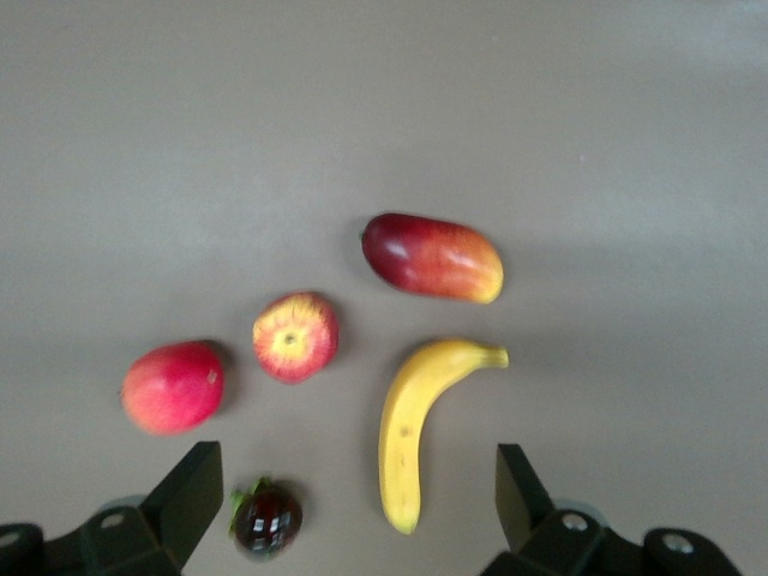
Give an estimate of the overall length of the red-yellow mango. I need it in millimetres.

118 mm

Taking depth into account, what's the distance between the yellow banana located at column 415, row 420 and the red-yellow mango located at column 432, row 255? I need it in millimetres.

145 mm

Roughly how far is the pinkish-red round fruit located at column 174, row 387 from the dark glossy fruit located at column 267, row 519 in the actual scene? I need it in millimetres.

142 mm

